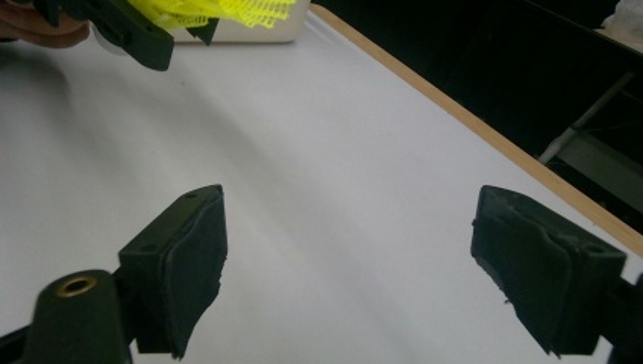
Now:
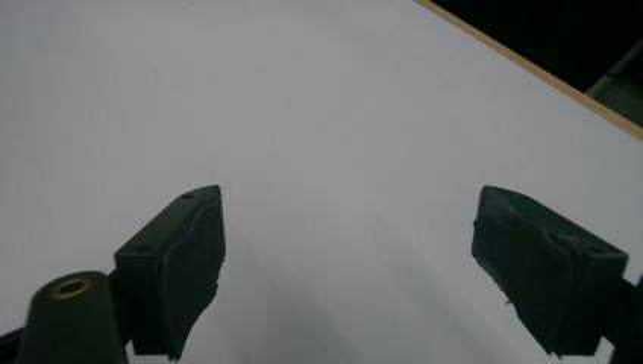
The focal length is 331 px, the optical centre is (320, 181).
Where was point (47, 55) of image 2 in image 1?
[49, 136]
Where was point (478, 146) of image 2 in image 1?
[439, 225]
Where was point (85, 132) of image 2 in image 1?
[81, 219]
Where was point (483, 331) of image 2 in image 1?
out of view
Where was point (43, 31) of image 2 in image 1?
[46, 110]
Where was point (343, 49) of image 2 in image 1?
[323, 124]
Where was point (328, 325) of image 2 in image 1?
out of view
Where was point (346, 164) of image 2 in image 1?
[319, 247]
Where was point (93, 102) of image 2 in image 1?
[90, 186]
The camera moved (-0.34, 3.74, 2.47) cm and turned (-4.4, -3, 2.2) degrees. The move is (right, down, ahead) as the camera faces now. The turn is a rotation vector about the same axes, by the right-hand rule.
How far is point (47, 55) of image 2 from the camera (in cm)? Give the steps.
Same point in image 1: (49, 136)
Lens distortion: small
Corrected for the turn = (49, 136) rotated by (4.4, 3, -2.2) degrees = (72, 122)
Disparity in y = 122 - 55 = 67 px
Pixels from centre = 122 - 181 = -59 px
Depth = (focal length * move down - pixels from centre * move ahead) / disparity = (331 * 3.74 - (-59) * 2.47) / 67 = (1237.94 - (-145.73)) / 67 = 1383.67 / 67 = 20.7 cm
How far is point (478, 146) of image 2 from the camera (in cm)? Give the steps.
Same point in image 1: (439, 225)
Lens distortion: small
Corrected for the turn = (439, 225) rotated by (4.4, 3, -2.2) degrees = (459, 195)
Disparity in y = 195 - 146 = 49 px
Pixels from centre = 195 - 181 = 14 px
Depth = (focal length * move down - pixels from centre * move ahead) / disparity = (331 * 3.74 - 14 * 2.47) / 49 = (1237.94 - 34.58) / 49 = 1203.36 / 49 = 24.6 cm
